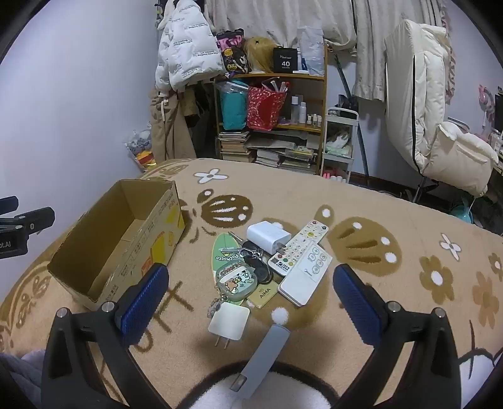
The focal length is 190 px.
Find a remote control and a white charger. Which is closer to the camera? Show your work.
Remote control: pixel (315, 230), depth ~ 35.4 cm
White charger: pixel (268, 236), depth ~ 31.9 cm
Comparison: 31.9 < 35.4
Closer: white charger
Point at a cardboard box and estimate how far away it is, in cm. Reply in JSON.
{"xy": [96, 267], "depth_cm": 27.1}
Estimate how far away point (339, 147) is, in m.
1.022
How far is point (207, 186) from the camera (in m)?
0.508
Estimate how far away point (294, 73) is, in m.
0.866
